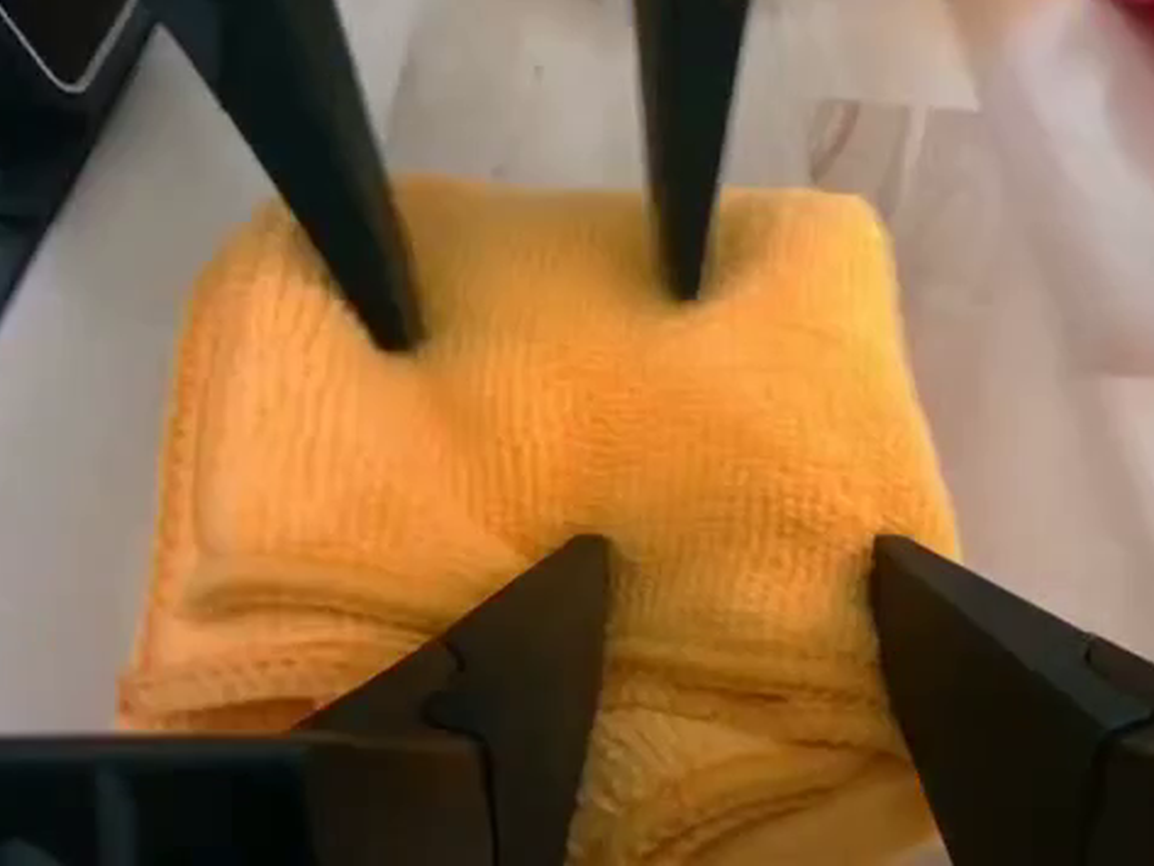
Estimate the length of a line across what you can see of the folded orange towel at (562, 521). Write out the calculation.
Real span ~ 10.5 cm
Edge pixels: (159, 506), (954, 537)
Span in the image = sqrt((954 - 159)**2 + (537 - 506)**2) = 796 px
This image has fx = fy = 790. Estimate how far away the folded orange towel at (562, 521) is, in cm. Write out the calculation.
Depth = focal length * real span / span in the image = 790 * 10.5 / 796 = 10.4 cm
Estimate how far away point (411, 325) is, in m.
0.110
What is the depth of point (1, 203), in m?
0.146
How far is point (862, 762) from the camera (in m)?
0.099
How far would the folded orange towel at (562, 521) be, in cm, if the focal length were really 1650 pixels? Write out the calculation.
Depth = focal length * real span / span in the image = 1650 * 10.5 / 796 = 21.8 cm
